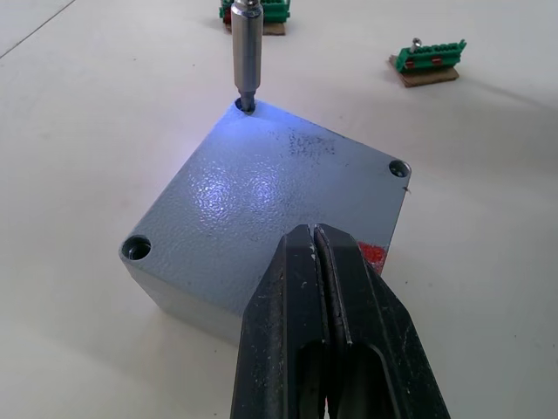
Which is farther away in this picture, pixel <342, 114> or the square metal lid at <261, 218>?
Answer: pixel <342, 114>
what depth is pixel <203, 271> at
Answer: approx. 3.8 inches
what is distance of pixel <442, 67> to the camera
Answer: approx. 9.5 inches
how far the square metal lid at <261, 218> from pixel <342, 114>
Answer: approx. 5.2 inches
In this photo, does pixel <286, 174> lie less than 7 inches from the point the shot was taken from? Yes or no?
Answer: yes
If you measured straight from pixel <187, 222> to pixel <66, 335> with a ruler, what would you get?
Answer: approx. 3.1 inches
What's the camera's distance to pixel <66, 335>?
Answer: approx. 5.3 inches
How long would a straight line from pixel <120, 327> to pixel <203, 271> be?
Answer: approx. 2.7 inches
